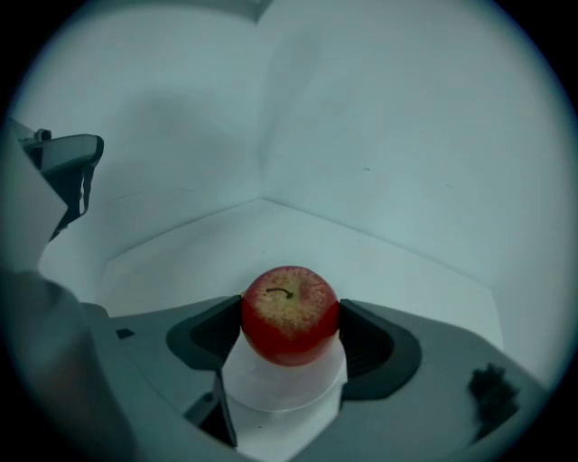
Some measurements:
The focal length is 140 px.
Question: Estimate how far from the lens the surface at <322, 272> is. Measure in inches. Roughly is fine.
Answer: 9

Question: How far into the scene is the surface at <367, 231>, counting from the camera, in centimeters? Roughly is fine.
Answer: 31

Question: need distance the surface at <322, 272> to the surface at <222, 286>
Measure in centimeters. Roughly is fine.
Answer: 17

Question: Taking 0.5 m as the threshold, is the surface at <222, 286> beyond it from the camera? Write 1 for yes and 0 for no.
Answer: 0

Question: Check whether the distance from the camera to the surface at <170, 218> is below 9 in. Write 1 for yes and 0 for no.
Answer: 0

